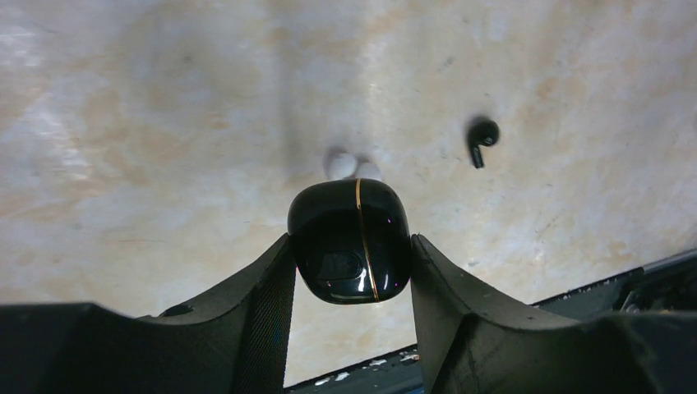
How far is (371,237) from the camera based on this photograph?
0.122m

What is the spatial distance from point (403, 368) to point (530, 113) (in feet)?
0.776

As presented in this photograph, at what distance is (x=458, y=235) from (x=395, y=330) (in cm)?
9.6

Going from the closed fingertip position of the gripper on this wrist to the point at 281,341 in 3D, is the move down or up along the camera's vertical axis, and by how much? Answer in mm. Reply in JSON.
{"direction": "down", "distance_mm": 24}

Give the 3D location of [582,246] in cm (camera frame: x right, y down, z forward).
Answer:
(20.3, 4.4, 31.3)

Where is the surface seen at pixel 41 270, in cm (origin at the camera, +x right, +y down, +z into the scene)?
(-14.8, 3.5, 16.6)

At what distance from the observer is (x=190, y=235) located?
0.598 ft

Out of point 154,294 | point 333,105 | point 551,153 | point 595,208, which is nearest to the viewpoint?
point 333,105

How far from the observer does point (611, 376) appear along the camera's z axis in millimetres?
37

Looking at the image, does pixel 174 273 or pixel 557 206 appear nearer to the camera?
pixel 174 273

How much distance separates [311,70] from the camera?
0.160 metres

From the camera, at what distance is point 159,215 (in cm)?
17.2

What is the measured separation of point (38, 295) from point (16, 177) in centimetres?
6.5

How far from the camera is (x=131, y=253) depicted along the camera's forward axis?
17.7 centimetres

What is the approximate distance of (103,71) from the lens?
135 mm

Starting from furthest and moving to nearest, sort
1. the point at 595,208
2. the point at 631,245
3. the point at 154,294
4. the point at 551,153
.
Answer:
the point at 631,245
the point at 595,208
the point at 551,153
the point at 154,294

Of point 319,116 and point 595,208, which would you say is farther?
point 595,208

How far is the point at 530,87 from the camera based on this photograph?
0.205 meters

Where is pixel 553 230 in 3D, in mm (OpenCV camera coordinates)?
(161, 27, 286)

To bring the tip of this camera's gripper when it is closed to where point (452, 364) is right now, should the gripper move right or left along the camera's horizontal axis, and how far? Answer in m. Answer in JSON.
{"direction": "right", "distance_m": 0.022}

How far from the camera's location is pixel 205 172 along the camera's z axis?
6.62 inches

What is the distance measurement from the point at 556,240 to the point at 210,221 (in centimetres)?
26.8

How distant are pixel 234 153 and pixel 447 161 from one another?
12.1cm

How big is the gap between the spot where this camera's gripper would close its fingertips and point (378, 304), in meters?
0.128

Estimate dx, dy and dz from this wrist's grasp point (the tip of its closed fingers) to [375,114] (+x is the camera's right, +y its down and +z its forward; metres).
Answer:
(0.011, -0.062, 0.033)

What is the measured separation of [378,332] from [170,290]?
157 millimetres

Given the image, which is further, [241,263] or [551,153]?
[551,153]
